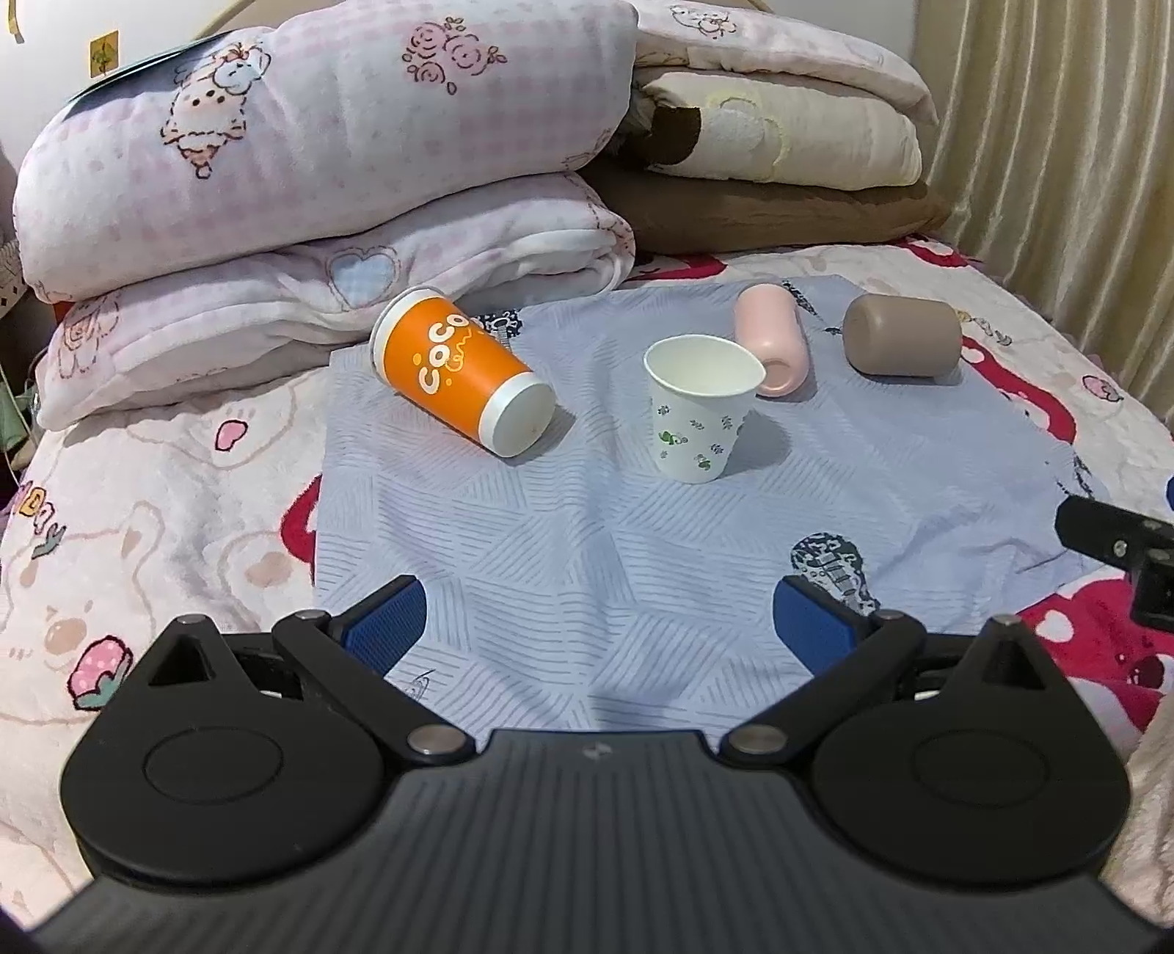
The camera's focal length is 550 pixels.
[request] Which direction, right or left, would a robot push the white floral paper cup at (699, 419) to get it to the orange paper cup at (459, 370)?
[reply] left
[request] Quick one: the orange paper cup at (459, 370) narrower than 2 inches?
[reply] No.
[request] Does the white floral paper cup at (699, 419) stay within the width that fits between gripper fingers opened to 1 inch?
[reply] No.
